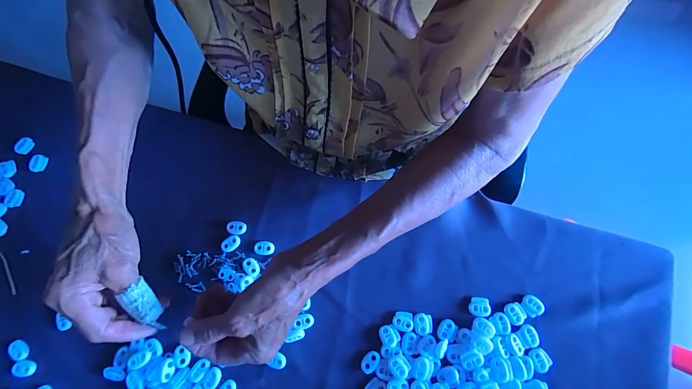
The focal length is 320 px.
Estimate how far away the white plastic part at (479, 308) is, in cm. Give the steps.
Edges: (468, 307), (491, 307)
Actual span ≈ 2.4 cm
Apparent span = 491 - 468 = 23 px
Distance = focal length × actual span / apparent span = 320 × 2.4 / 23 = 33.4 cm
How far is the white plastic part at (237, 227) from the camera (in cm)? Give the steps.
Edges: (226, 227), (247, 227)
Actual span ≈ 2.4 cm
Apparent span = 247 - 226 = 21 px
Distance = focal length × actual span / apparent span = 320 × 2.4 / 21 = 36.6 cm
